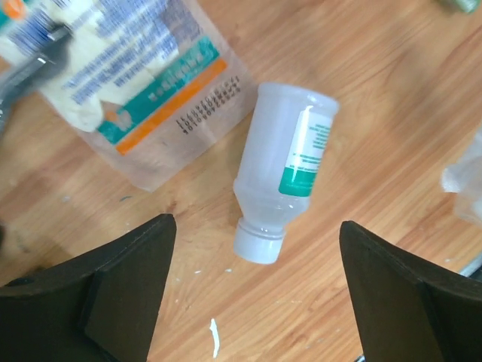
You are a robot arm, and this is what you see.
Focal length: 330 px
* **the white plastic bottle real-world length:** 9.8 cm.
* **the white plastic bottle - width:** 4.1 cm.
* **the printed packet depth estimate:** 18.1 cm.
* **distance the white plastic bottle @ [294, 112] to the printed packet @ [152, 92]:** 8.1 cm.
